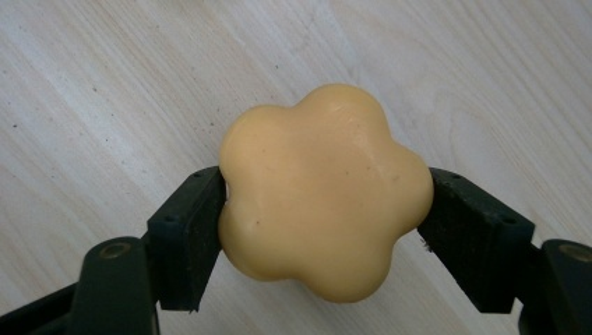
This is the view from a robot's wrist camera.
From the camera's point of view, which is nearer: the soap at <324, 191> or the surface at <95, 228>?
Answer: the soap at <324, 191>
